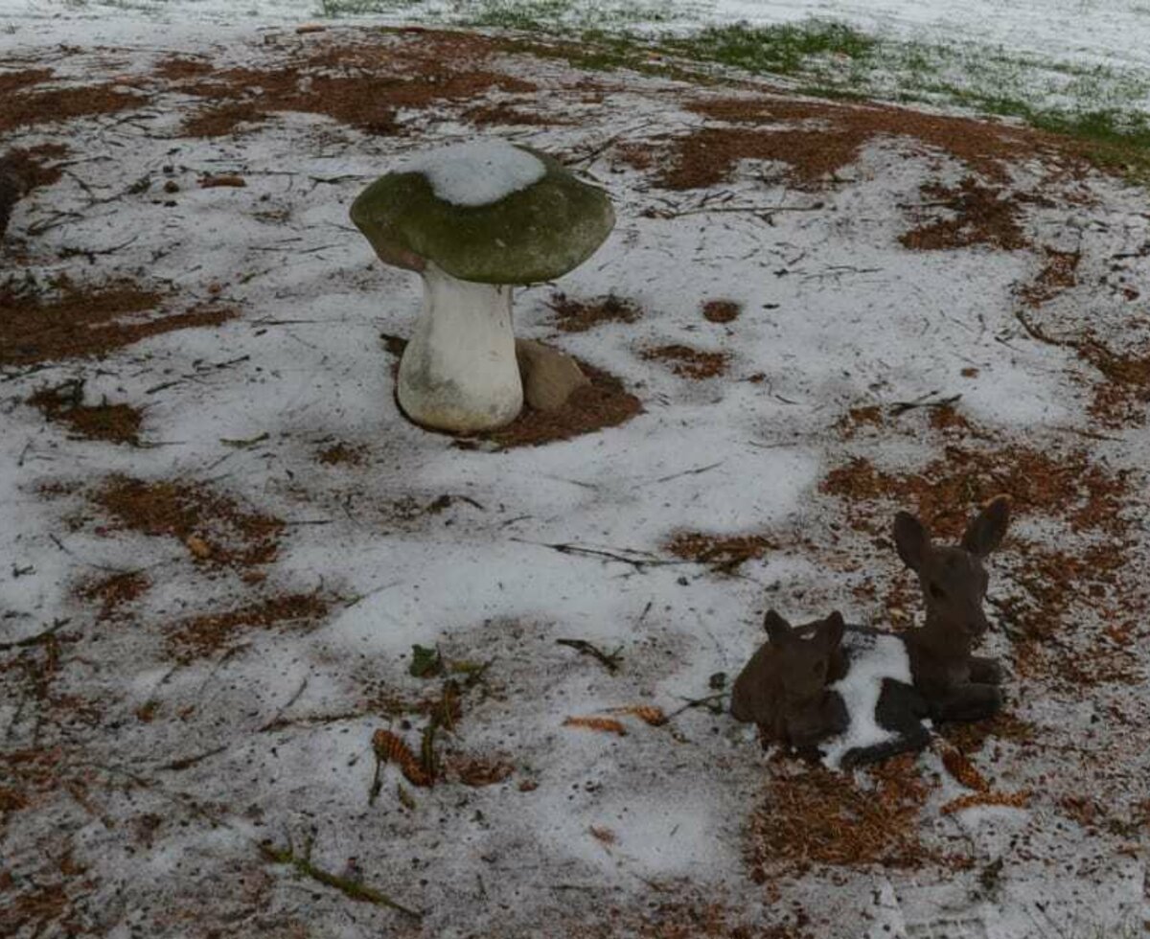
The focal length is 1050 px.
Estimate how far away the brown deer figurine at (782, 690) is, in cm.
261.9
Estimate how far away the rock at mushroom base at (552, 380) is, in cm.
424.2
